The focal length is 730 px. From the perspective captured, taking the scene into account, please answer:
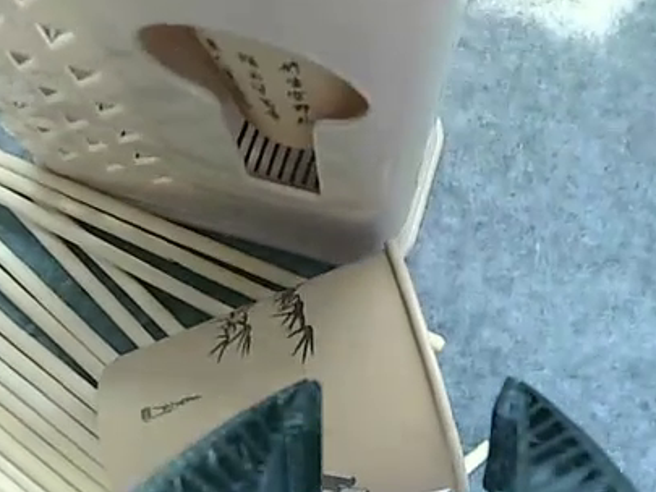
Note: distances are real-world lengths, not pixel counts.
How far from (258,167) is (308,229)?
1.54 inches

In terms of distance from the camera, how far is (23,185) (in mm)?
267

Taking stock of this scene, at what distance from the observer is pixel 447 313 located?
25.3cm

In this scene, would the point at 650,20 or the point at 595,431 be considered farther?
the point at 650,20

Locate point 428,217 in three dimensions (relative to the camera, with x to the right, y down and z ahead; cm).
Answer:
(3.7, -1.0, 26.5)

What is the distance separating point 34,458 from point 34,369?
29mm

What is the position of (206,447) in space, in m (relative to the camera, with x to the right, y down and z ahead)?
(-0.018, 0.030, 0.110)

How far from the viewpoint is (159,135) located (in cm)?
20.0

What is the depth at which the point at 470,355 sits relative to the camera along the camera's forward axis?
0.248 m

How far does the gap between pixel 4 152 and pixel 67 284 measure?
0.177 ft

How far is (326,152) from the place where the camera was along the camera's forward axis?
6.99 inches

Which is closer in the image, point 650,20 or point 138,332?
point 138,332

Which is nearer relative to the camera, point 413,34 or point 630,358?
point 413,34

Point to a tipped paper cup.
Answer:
(302,364)

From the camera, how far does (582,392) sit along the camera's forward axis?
242 mm

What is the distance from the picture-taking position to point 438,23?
127 millimetres

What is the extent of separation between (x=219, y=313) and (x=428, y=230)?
80 millimetres

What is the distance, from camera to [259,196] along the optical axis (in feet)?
0.735
